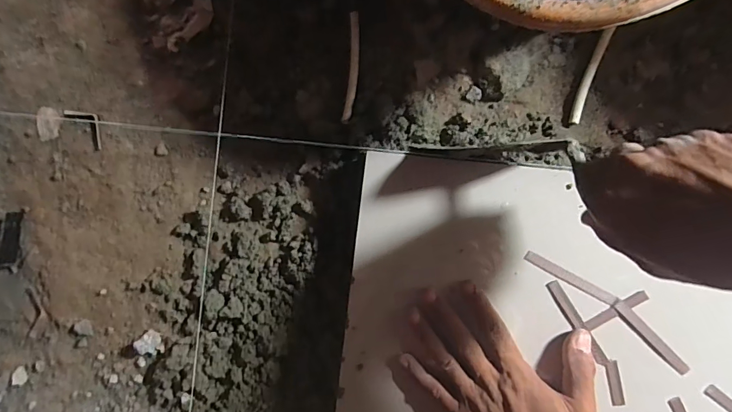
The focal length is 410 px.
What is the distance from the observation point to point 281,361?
1.513 feet

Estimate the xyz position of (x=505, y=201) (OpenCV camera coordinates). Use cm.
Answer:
(13.1, -0.5, 38.2)

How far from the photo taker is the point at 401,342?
0.394 m

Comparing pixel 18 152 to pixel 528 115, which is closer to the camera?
pixel 528 115

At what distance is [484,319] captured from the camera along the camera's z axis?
1.209 feet

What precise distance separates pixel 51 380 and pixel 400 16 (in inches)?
23.97

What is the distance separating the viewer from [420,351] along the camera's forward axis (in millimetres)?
386

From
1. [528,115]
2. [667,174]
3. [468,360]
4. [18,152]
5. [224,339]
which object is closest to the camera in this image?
[667,174]

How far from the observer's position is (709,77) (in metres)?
0.399

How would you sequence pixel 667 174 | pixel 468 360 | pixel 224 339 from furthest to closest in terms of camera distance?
pixel 224 339
pixel 468 360
pixel 667 174

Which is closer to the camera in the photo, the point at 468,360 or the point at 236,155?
the point at 468,360

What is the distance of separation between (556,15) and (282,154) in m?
0.312

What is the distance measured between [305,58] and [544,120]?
0.873ft

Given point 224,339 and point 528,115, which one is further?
point 224,339

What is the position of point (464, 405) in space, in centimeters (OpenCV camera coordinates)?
(8.7, 17.6, 36.4)

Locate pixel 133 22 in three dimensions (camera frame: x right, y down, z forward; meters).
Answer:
(-0.277, -0.219, 0.493)

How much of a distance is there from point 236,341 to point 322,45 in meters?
0.349

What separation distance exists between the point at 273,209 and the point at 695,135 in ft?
1.241

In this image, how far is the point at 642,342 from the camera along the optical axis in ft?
1.165

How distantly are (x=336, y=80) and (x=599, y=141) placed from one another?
0.922 feet

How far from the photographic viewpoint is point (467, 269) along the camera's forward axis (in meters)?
0.379

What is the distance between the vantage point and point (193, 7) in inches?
19.33

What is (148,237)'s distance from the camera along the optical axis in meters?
0.501
